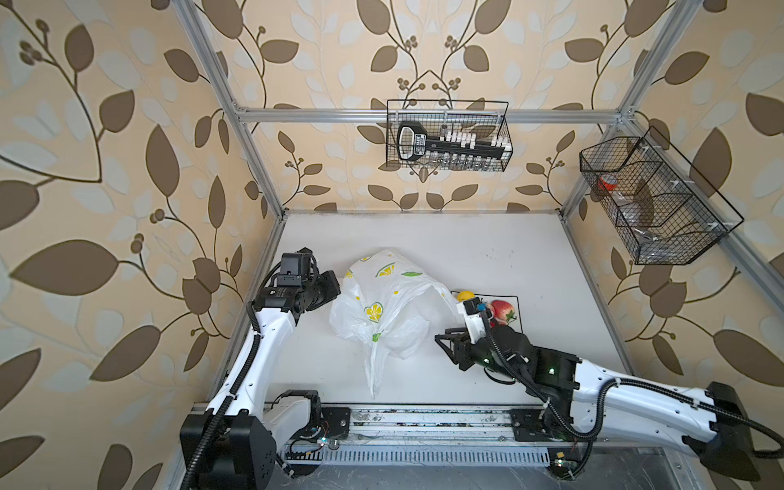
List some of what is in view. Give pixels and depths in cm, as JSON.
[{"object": "red capped clear bottle", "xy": [607, 182], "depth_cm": 89.5}, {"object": "aluminium corner post", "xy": [577, 194], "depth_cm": 117.1}, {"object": "black socket tool set", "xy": [413, 144], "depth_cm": 86.4}]
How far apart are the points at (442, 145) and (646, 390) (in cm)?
69.1
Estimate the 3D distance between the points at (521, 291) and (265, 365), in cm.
82.2
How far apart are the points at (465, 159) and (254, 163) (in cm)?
73.4
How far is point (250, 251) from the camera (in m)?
1.017
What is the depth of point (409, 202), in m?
1.237
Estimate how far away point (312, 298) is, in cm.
66.8
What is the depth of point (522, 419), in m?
0.756
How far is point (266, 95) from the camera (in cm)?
91.5
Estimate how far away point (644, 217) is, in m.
0.807
